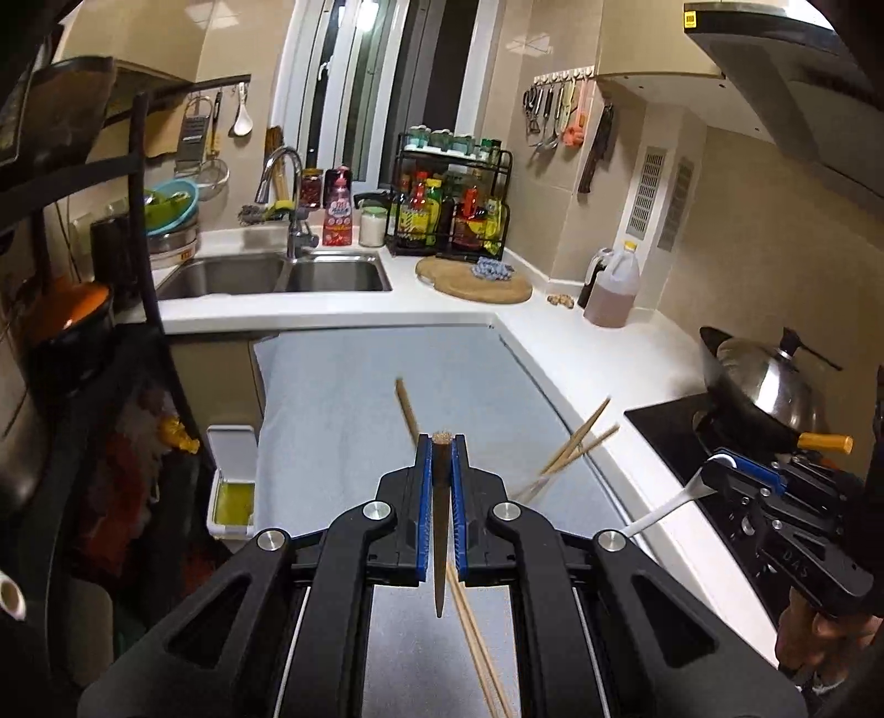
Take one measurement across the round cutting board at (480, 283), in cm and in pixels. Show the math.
Actual span: about 33.7 cm
Endpoints: (416, 272), (531, 292)
Apparent span = sqrt((531 - 416)^2 + (292 - 272)^2) = 117 px
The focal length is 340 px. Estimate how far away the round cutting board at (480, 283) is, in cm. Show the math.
Distance = focal length * actual span / apparent span = 340 * 33.7 / 117 = 97.9 cm
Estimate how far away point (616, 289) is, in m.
0.806
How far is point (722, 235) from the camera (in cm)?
66.6
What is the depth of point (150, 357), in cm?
55.2
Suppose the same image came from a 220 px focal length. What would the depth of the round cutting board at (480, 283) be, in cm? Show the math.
Distance = focal length * actual span / apparent span = 220 * 33.7 / 117 = 63.4 cm
